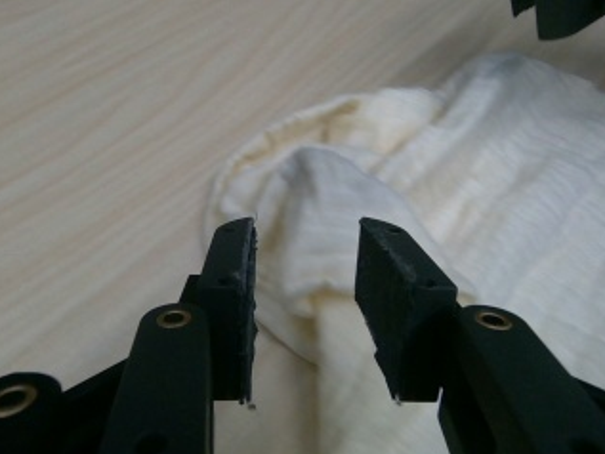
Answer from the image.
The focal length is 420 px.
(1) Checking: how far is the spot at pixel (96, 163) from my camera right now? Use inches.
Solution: The spot at pixel (96, 163) sits about 7.9 in away.
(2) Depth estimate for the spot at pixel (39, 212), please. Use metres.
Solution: 0.181 m or so.
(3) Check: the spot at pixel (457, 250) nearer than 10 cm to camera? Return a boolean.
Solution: False
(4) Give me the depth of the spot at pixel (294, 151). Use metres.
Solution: Maybe 0.202 m.
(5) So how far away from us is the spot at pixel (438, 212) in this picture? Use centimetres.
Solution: Maybe 20.4 cm.
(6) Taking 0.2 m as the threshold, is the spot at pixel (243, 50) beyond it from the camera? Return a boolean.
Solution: True
